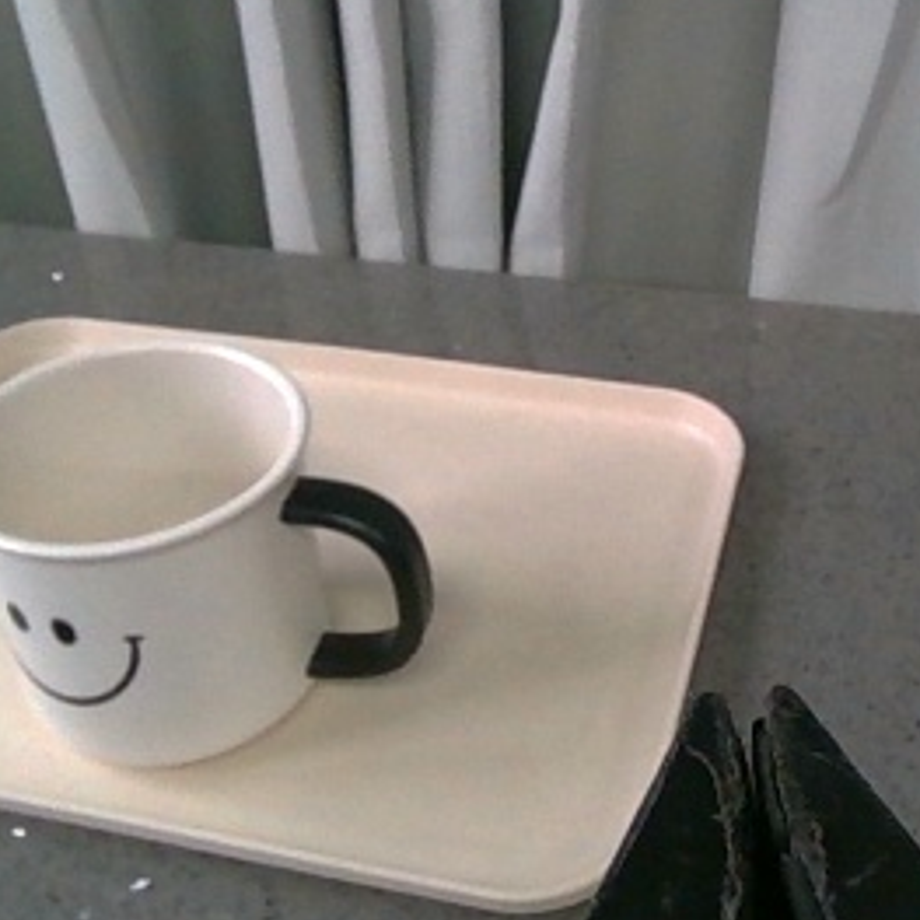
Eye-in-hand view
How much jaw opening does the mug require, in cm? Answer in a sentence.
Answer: Edge to edge, the mug spans 8.4 cm.
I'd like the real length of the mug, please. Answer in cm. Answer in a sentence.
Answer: The longest measurement of the mug is around 11.9 cm.
